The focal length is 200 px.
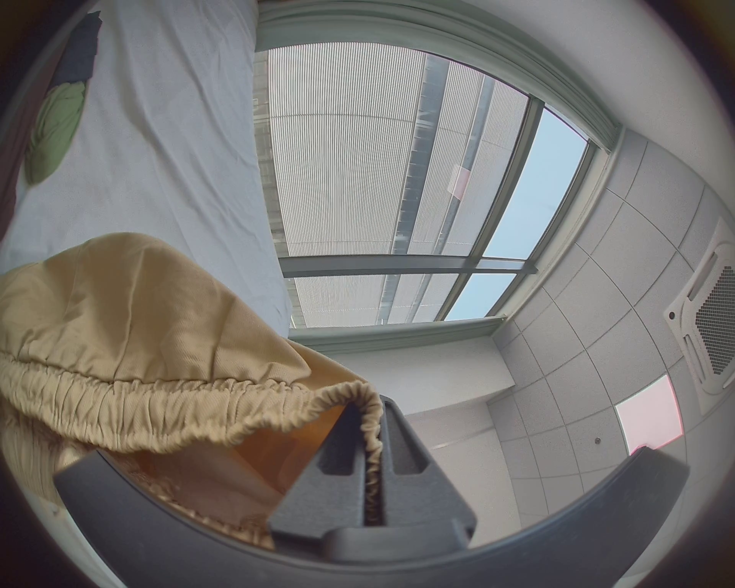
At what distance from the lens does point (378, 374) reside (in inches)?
83.91

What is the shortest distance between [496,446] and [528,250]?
9.082 ft

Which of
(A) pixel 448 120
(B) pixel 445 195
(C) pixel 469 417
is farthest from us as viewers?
(C) pixel 469 417

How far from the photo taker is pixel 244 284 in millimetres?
745

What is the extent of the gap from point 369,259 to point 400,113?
1.023 m

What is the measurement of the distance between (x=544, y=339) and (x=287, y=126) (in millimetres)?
2972

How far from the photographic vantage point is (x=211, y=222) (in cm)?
48.1

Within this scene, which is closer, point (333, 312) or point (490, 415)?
point (333, 312)

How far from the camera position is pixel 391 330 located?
6.707 feet

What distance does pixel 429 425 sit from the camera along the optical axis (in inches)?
93.04

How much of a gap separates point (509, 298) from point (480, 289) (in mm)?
669

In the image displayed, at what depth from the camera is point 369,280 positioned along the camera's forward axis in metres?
1.634

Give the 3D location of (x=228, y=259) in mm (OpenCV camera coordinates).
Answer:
(-487, -124, 606)

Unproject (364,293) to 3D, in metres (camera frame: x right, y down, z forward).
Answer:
(-0.021, -0.014, 1.745)

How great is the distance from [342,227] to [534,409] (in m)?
2.941

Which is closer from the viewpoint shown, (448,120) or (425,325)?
(448,120)

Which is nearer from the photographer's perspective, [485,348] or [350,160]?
[350,160]

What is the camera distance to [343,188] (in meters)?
1.140

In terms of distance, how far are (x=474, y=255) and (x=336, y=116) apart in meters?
1.585

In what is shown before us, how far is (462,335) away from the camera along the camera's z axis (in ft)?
8.013

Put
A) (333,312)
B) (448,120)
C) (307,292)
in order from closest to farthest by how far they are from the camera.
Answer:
(448,120) < (307,292) < (333,312)

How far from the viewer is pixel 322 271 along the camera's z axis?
1.452m

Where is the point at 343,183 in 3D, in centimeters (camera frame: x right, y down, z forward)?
(-14.5, -67.8, 111.3)
